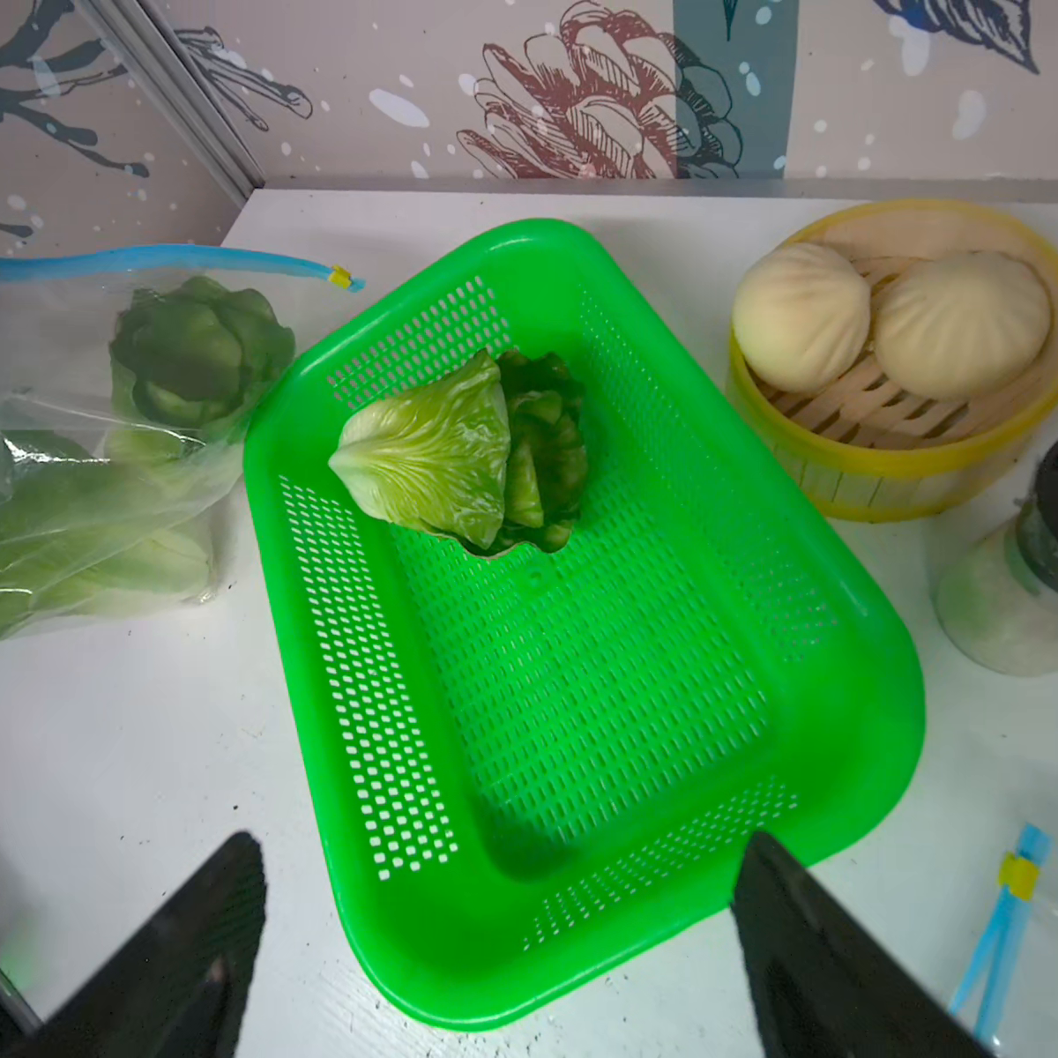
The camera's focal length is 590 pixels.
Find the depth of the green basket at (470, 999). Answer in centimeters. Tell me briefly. Estimated at 23.7 centimeters.
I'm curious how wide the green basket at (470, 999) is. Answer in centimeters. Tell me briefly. It's about 26.7 centimeters across.
